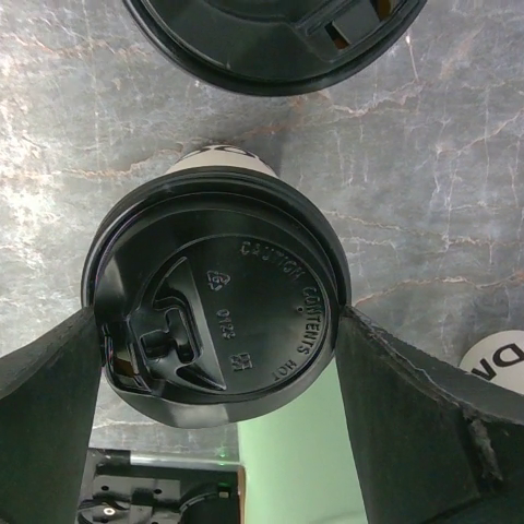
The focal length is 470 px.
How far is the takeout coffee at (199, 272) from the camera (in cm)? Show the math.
Physical size ≈ 8.4 cm
Edge pixels: (143, 185), (284, 404)
Apparent size = √((284 − 143)² + (404 − 185)²) = 260 px
Depth = focal length × physical size ÷ apparent size = 470 × 8.4 ÷ 260 = 15.2 cm
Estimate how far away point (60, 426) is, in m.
0.106
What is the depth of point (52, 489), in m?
0.101
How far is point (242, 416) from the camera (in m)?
0.159
